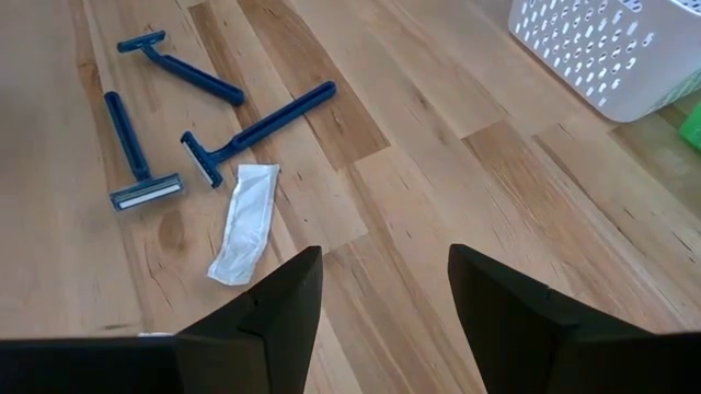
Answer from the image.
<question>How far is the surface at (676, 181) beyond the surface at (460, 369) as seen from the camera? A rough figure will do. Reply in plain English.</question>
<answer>4 cm, approximately.</answer>
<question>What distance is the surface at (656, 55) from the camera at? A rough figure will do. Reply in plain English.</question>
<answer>Looks like 19 cm.</answer>
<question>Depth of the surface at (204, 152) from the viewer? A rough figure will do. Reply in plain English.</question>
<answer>Depth: 23 cm.</answer>
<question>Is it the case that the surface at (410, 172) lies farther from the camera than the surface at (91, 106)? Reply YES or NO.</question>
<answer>NO</answer>
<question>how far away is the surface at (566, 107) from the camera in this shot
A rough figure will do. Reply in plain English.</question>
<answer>I'd say 26 cm.</answer>
